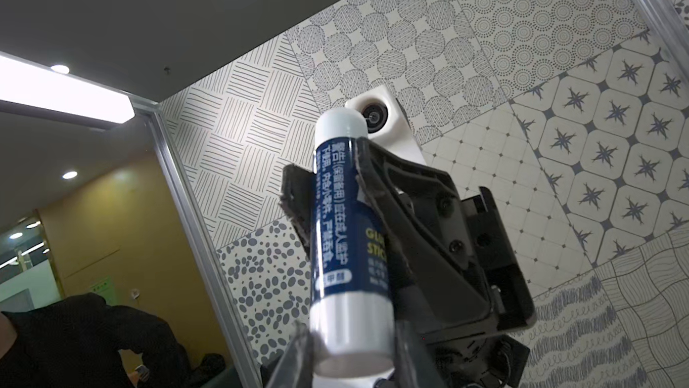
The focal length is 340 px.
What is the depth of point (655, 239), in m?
0.64
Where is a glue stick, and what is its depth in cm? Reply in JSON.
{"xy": [352, 313], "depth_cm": 8.9}
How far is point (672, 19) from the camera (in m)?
0.64
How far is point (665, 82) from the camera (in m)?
0.66
